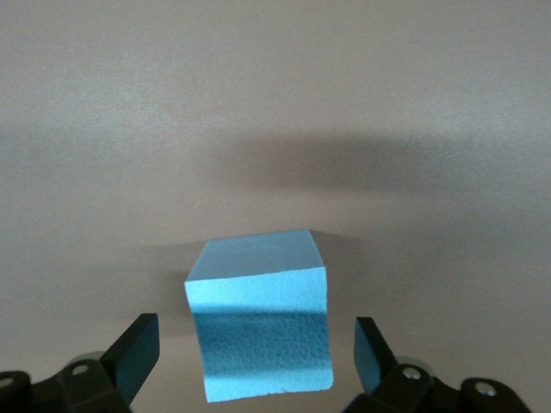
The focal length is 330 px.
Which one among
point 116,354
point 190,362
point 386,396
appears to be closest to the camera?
point 386,396

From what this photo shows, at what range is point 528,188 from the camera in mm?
195

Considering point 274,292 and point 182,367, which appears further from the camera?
point 182,367

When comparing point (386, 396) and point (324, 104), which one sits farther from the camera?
point (324, 104)

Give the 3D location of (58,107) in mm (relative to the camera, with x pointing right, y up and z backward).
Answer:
(-119, 55, -178)

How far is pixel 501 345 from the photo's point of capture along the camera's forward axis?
21.4 centimetres

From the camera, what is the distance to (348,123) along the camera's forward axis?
7.29 inches

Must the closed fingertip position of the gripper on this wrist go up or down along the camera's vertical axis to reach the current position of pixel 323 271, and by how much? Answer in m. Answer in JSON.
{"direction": "up", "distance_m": 0.038}

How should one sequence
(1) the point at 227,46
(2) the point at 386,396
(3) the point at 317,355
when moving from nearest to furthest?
1. (2) the point at 386,396
2. (3) the point at 317,355
3. (1) the point at 227,46

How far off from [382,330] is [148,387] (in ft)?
0.501

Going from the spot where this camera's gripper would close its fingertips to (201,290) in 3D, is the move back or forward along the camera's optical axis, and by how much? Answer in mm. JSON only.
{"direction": "back", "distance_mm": 31}

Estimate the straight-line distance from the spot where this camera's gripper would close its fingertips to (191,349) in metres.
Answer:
0.066

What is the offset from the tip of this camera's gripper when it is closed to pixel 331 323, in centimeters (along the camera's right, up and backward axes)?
(4.4, -0.8, -4.2)

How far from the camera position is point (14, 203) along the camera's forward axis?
0.187m

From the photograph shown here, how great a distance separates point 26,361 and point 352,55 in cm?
26.5

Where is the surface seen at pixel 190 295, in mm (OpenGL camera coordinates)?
(-35, -34, -133)

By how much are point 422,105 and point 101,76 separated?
17.5 centimetres

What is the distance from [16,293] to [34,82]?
12.2 centimetres

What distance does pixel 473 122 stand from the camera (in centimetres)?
18.7

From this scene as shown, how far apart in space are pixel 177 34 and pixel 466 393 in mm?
197

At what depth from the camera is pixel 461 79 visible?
0.599 feet

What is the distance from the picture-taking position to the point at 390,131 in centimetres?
18.6

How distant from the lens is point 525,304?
209 mm

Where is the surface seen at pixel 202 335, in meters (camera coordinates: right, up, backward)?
(-0.031, -0.051, -0.136)

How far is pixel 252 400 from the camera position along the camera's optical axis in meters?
0.215

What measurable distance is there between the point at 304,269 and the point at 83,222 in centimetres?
13.6

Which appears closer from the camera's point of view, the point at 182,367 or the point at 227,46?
the point at 227,46
